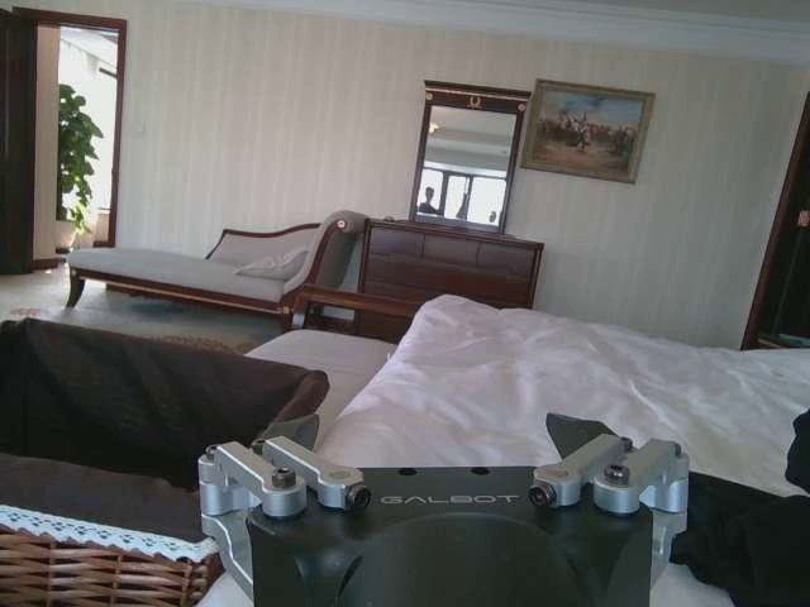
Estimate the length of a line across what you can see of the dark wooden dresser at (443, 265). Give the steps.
True size ≈ 111.9 cm
Opposite edges: (363, 254), (536, 279)
Size in the image = √((536 - 363)² + (279 - 254)²) = 175 px
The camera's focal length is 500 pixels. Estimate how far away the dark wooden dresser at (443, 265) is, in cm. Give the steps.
Distance from the camera = focal length × true size / size in the image = 500 × 111.9 / 175 = 319.7 cm
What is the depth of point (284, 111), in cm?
361.3
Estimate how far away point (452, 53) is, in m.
3.460
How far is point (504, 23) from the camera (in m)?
3.399
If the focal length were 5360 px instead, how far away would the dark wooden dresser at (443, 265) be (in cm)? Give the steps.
Distance from the camera = focal length × true size / size in the image = 5360 × 111.9 / 175 = 3427.3 cm
